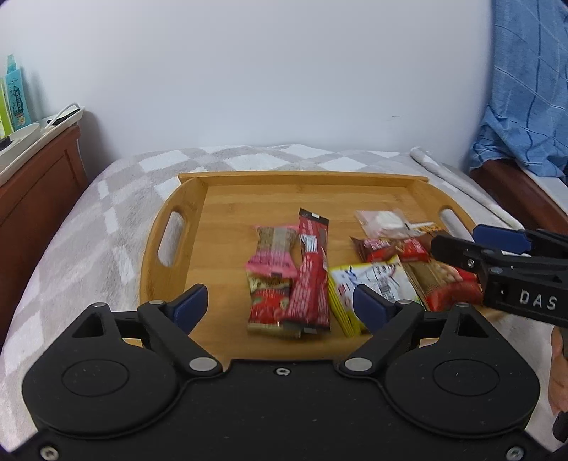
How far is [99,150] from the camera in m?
0.507

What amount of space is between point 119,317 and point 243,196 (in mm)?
264

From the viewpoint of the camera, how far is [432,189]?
336mm

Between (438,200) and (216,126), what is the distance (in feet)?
1.438

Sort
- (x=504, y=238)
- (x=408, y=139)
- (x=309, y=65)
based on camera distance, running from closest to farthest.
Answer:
(x=504, y=238), (x=309, y=65), (x=408, y=139)

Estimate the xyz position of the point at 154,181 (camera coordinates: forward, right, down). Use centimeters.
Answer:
(38.9, -20.3, -6.9)

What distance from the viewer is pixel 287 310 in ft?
0.644

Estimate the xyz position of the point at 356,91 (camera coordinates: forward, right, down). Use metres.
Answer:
(0.486, 0.155, -0.276)

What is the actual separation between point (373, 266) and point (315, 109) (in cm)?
39.5

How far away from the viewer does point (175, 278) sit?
8.94 inches

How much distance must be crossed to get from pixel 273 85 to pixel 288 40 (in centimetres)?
9.7

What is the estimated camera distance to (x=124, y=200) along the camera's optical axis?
1.145ft

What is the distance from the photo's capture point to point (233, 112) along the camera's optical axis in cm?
50.1

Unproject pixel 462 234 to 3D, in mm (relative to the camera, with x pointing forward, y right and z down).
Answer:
(277, 227, 13)

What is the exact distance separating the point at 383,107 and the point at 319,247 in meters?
0.423

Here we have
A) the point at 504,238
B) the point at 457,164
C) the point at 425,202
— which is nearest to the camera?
the point at 504,238

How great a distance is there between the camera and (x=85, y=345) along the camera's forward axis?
0.182 feet

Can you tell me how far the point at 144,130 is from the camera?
0.498 meters

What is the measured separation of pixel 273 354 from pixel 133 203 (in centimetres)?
29.5

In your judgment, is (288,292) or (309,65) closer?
(288,292)

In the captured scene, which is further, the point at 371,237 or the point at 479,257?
the point at 371,237

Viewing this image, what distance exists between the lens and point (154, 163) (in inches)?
17.81

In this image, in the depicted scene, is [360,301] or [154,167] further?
[154,167]
